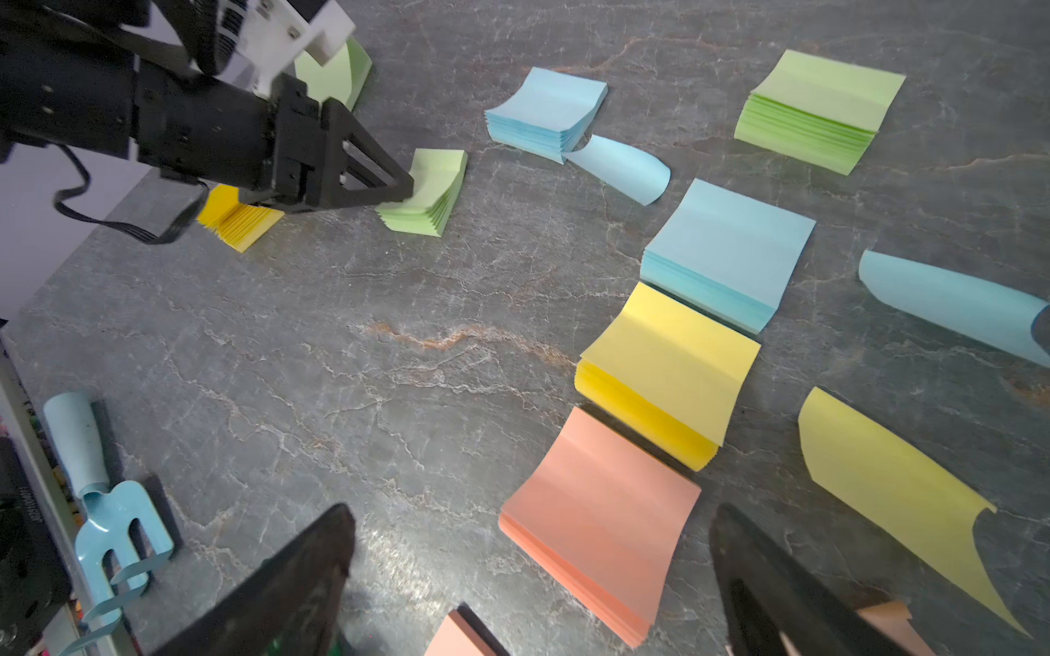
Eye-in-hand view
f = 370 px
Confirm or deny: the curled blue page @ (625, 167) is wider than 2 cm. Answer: Yes.
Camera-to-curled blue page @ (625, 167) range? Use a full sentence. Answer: The camera sees the curled blue page @ (625, 167) at a depth of 27.9 cm.
